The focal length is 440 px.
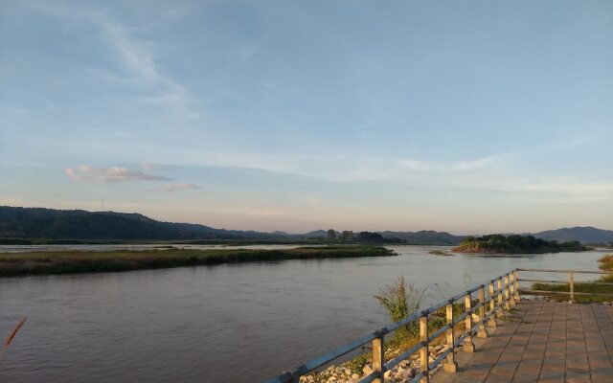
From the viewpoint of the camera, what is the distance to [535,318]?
1373cm

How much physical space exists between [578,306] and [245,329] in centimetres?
1377

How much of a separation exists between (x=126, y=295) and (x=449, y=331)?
90.1ft

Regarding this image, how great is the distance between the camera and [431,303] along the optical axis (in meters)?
26.2

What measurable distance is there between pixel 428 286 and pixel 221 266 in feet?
99.8

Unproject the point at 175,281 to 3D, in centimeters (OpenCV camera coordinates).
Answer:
(-1185, 811, 3991)

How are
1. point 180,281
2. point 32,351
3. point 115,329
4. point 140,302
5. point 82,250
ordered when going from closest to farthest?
point 32,351 → point 115,329 → point 140,302 → point 180,281 → point 82,250

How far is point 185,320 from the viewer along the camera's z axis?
896 inches

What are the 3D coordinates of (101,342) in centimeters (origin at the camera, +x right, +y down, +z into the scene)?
(-861, 633, 1847)

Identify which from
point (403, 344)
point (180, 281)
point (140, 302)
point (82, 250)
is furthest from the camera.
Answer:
point (82, 250)

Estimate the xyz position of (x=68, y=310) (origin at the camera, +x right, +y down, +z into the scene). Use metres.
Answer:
(-13.47, 6.75, 24.92)

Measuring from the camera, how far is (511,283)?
1603 centimetres

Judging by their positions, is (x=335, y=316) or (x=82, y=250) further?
(x=82, y=250)

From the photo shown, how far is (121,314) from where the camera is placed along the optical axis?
24141 mm

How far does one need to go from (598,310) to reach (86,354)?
18.7 m

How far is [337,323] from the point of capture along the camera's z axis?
2197 cm

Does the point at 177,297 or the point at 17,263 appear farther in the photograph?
the point at 17,263

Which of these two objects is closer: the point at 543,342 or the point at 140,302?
the point at 543,342

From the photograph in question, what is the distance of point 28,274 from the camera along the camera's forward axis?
41594 mm

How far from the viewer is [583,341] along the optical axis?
10.5m

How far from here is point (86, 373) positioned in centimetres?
1459

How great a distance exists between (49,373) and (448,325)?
13442mm

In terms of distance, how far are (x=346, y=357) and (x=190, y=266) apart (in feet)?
141
